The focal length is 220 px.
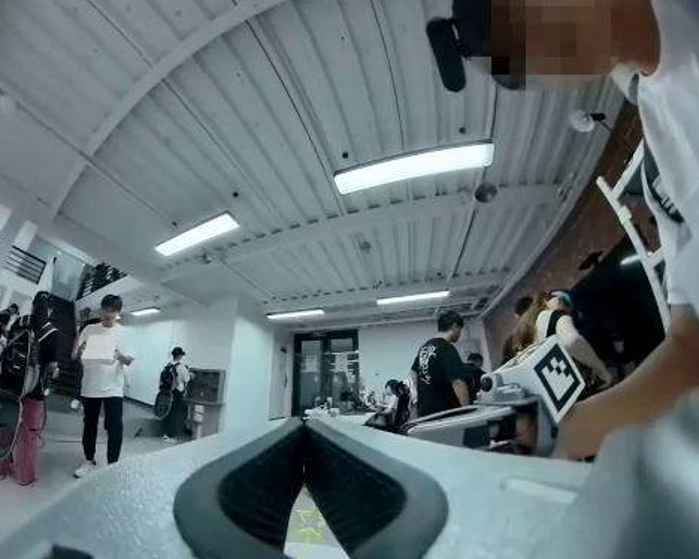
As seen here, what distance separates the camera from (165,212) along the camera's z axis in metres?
2.130

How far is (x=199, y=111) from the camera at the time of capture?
4.407 ft

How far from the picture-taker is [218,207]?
7.342 feet

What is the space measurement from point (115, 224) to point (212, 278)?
182.2 centimetres

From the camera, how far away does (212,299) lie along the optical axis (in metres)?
3.991

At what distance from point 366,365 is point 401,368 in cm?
73.6

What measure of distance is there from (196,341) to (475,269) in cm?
541.4

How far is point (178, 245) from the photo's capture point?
6.651 ft

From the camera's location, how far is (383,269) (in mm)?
3783

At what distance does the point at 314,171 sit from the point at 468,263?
9.757 feet

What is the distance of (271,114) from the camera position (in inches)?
60.16

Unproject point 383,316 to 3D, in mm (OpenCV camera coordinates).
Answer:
(745, 788, 4937)

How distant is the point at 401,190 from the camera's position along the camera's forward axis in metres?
2.373

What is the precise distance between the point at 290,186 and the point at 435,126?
142.3cm

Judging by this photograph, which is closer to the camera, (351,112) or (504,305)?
(351,112)

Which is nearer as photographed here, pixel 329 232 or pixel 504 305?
pixel 329 232

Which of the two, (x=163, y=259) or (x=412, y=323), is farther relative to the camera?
(x=412, y=323)

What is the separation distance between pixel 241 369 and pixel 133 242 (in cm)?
286.2

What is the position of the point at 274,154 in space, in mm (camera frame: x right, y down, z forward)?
(-629, -1140, 1849)

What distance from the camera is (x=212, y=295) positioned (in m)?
4.019

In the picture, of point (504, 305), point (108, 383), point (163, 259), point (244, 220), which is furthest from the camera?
point (504, 305)

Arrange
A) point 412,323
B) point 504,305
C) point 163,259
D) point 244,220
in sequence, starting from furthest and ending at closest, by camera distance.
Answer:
point 412,323, point 504,305, point 163,259, point 244,220

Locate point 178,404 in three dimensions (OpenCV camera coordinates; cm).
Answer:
(-270.8, 199.0, 261.0)
